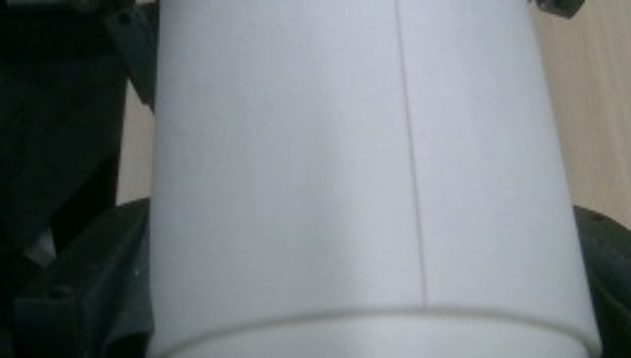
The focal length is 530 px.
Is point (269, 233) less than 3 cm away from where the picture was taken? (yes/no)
no
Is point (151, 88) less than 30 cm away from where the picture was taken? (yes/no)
yes
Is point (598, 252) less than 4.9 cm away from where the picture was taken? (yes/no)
no
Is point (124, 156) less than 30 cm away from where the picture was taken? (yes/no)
yes
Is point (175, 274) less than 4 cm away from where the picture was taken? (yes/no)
no
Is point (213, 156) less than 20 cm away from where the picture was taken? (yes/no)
yes
